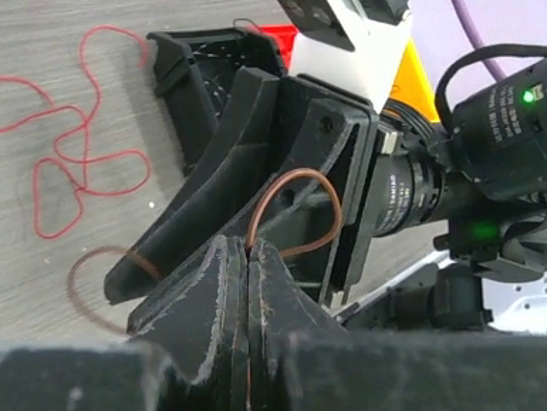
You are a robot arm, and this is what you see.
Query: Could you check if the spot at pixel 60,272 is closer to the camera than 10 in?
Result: Nope
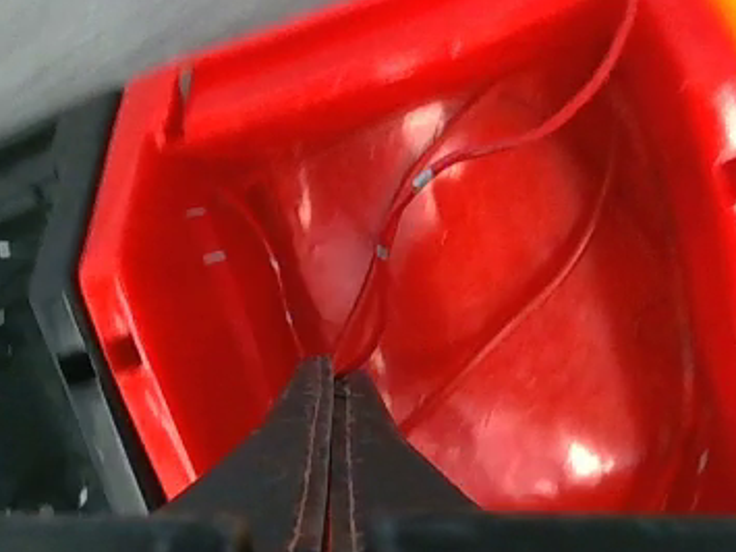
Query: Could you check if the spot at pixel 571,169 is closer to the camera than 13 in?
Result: Yep
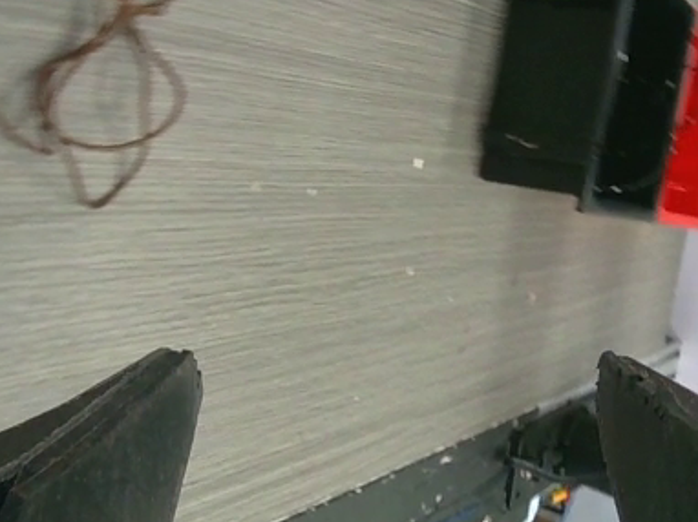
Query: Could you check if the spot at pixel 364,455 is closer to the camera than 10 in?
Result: Nope
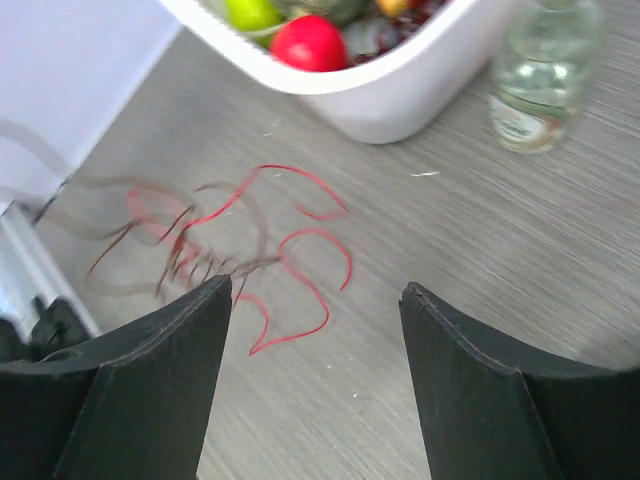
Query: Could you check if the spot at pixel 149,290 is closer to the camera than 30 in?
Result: Yep
